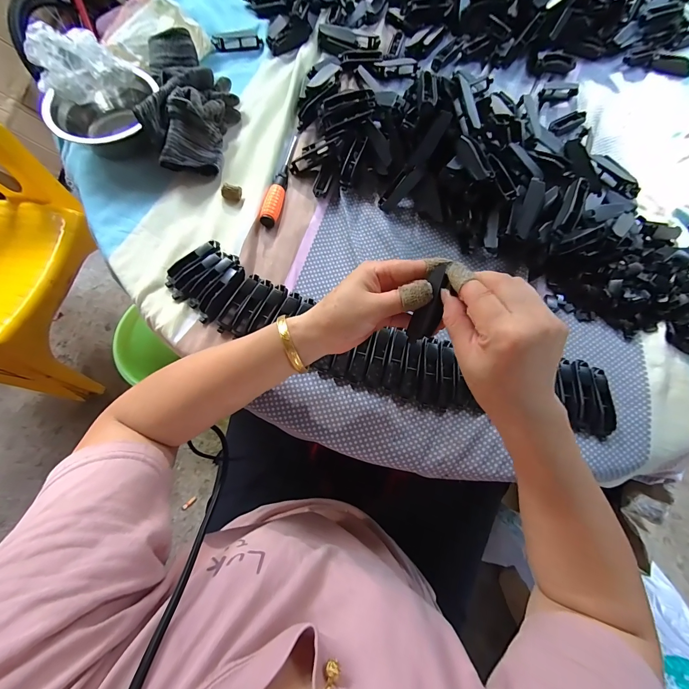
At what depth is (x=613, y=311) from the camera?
14.90 inches

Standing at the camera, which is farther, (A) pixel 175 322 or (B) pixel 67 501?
(A) pixel 175 322

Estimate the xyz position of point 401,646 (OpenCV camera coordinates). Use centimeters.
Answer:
(4.0, 21.1, 22.2)

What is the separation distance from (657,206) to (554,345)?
1.349 feet

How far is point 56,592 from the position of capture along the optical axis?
0.171 metres

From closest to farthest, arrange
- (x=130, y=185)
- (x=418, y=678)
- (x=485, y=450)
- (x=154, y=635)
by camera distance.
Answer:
(x=154, y=635)
(x=418, y=678)
(x=485, y=450)
(x=130, y=185)

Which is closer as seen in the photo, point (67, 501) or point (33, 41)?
point (67, 501)

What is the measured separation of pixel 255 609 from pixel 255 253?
0.340 meters

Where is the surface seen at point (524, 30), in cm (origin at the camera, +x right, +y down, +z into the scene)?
(29.0, -50.4, 51.2)

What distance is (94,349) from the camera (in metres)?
1.250

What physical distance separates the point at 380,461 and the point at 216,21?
2.388 ft

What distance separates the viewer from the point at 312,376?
13.67 inches

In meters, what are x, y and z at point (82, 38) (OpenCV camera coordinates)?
(-0.332, -0.387, 0.404)

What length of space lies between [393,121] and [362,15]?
1.071 ft

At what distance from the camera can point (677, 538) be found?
41.16 inches

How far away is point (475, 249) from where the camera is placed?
1.321 ft

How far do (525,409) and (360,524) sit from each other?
0.306 meters

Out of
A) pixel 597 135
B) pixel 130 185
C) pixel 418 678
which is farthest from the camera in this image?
pixel 597 135

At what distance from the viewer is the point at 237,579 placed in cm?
22.7

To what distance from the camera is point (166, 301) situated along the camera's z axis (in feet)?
1.218

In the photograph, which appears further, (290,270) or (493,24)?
(493,24)

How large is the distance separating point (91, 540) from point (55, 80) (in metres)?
0.546

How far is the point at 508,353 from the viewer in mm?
204
